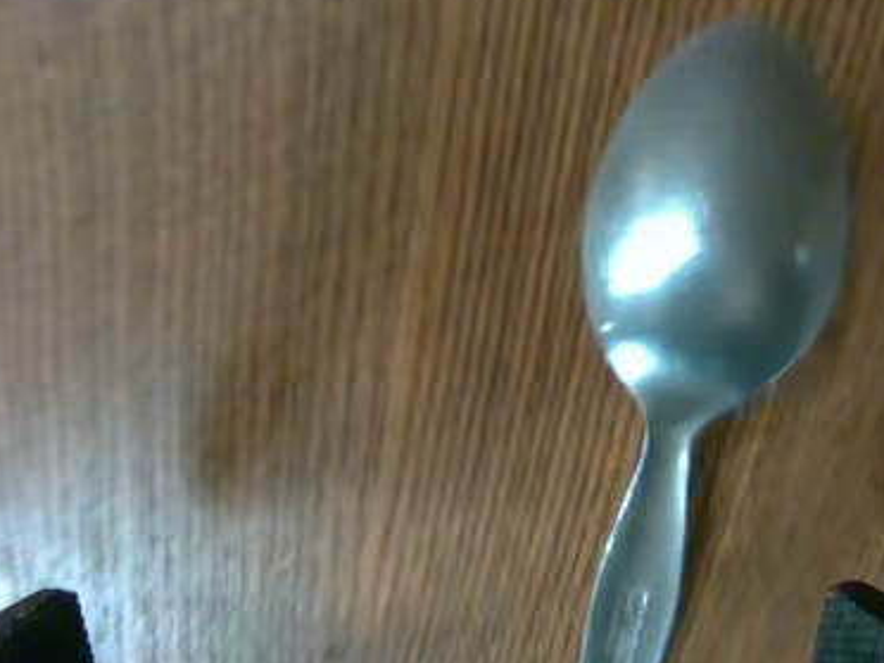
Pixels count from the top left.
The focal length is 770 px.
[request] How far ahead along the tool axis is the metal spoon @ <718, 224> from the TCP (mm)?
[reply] 19 mm
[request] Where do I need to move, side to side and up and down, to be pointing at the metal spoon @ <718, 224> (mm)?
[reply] 32 mm to the right / 46 mm up
